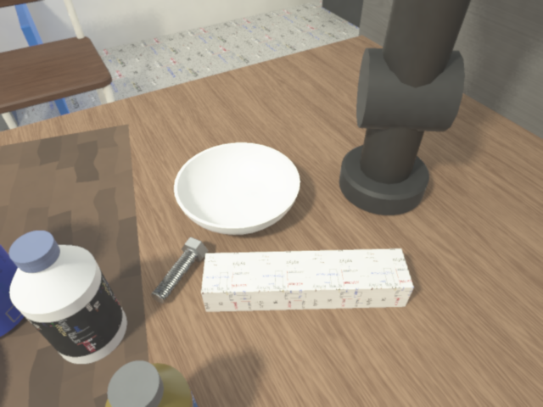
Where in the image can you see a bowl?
(237, 187)

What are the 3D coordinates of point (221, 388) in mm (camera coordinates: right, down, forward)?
(-43, 162, 345)

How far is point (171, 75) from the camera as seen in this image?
2300 millimetres

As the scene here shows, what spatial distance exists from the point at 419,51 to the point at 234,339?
0.315 metres

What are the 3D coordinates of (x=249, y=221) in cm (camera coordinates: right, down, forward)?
(-2.7, 2.2, 47.5)

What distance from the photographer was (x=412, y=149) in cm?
44.2

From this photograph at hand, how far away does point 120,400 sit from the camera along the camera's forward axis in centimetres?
22.9

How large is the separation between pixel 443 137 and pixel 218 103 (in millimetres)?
364

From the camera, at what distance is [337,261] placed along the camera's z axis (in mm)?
393

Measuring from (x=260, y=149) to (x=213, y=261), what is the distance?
183 mm

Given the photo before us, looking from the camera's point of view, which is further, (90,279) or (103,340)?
(103,340)

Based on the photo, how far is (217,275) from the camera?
383mm

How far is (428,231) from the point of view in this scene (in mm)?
468

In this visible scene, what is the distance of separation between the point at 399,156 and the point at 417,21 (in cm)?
15.1

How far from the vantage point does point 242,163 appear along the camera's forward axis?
1.730 ft

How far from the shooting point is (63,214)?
49.2cm

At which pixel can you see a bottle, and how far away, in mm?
(66, 298), 300 mm

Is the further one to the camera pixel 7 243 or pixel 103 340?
pixel 7 243

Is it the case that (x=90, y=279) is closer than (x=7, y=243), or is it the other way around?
(x=90, y=279)
